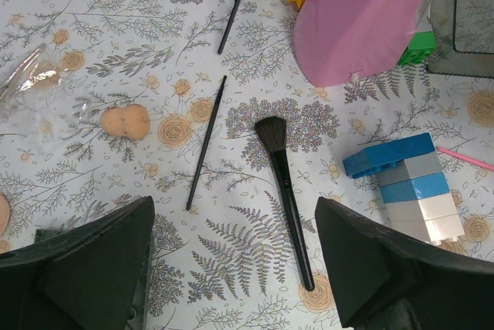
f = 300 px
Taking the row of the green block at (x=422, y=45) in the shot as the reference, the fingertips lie below it.
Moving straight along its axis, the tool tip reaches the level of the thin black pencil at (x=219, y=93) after 21.2 cm.
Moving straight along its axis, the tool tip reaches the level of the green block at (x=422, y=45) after 23.3 cm.
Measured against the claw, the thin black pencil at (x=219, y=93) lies left.
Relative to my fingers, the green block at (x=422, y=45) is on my right.
